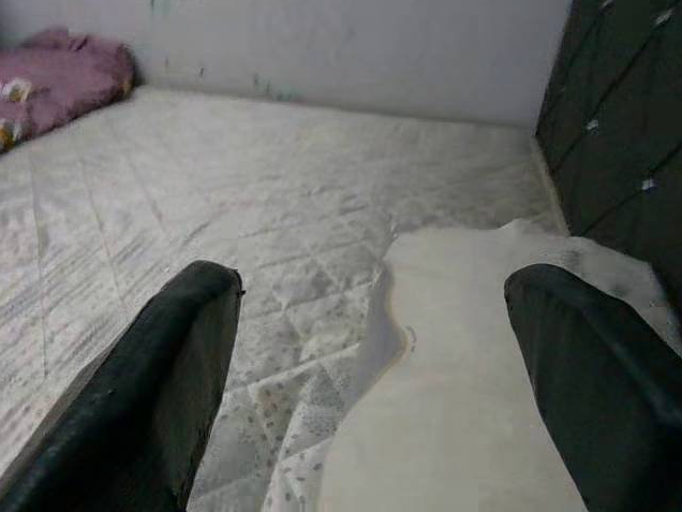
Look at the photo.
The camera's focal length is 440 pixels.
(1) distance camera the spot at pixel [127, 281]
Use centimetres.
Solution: ~64 centimetres
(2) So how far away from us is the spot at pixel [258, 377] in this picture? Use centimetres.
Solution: ~52 centimetres
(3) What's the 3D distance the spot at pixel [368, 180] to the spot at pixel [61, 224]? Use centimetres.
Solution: ~58 centimetres
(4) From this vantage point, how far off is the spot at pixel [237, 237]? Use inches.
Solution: ~29 inches
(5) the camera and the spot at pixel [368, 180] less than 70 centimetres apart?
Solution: No
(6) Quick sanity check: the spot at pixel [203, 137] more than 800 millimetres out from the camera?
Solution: Yes
